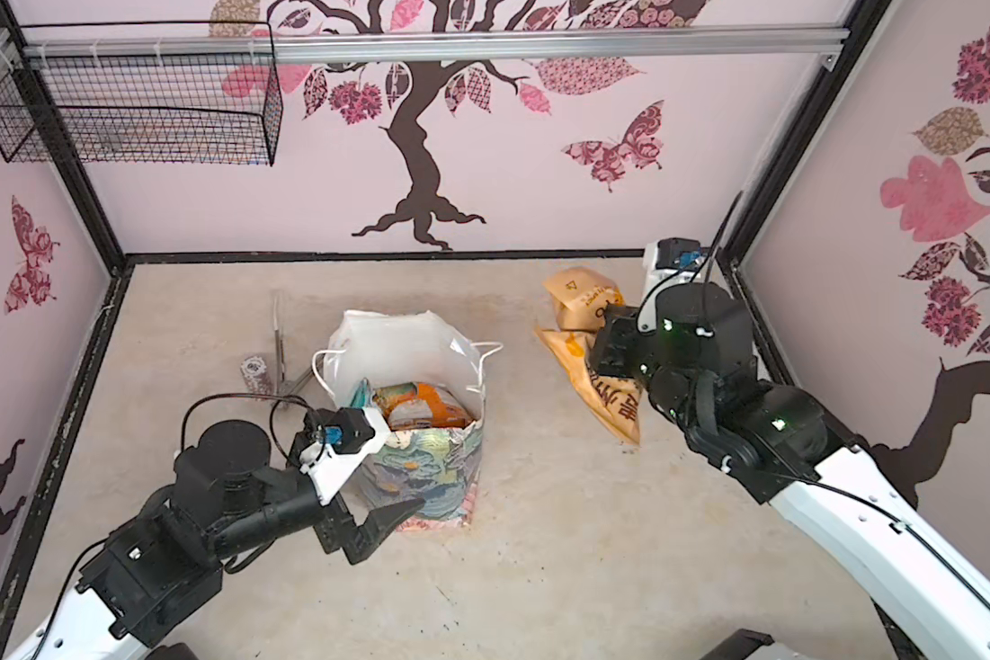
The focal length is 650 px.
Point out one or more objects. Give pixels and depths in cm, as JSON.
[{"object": "metal tongs", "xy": [278, 340], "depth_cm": 109.5}]
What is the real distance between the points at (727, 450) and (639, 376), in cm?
12.8
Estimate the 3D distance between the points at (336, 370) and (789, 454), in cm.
51.7
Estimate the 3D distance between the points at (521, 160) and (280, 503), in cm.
78.9
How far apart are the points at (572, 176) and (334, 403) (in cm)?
66.1
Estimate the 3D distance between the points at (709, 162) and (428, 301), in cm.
55.4
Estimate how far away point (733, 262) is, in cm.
126.9
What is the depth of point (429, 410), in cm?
89.9
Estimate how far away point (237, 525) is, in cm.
54.6
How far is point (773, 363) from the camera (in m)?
1.141
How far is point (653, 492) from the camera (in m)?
0.943
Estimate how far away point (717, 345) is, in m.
0.501
